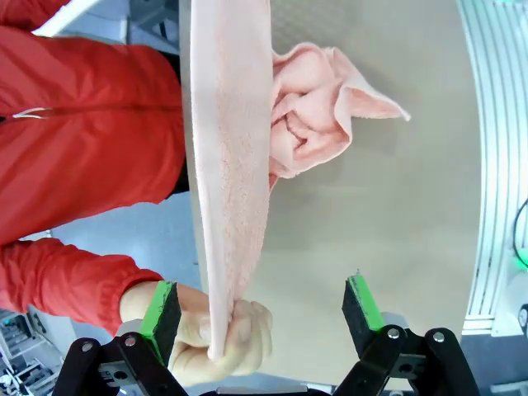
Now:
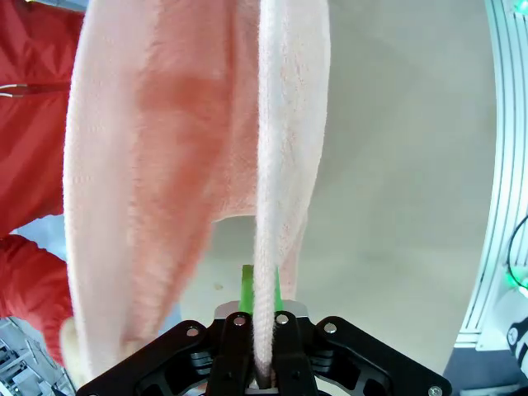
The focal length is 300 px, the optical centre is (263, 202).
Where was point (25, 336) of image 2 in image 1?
[60, 353]
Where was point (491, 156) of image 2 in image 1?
[476, 141]
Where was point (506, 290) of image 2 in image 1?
[515, 273]
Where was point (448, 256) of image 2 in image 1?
[445, 239]
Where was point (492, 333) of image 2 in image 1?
[506, 318]
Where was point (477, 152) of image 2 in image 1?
[462, 139]
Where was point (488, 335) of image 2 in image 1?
[502, 320]
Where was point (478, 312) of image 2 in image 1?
[490, 297]
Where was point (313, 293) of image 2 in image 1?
[323, 282]
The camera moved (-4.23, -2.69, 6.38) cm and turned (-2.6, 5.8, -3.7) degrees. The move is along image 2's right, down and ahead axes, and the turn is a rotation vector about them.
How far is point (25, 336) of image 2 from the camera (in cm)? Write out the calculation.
Same point in image 1: (60, 353)
Lens distortion: too large to triangulate
Estimated depth ≈ 274.1 cm
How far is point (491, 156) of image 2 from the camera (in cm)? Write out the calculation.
Same point in image 1: (476, 141)
Lens distortion: too large to triangulate
Estimated depth ≈ 38.9 cm
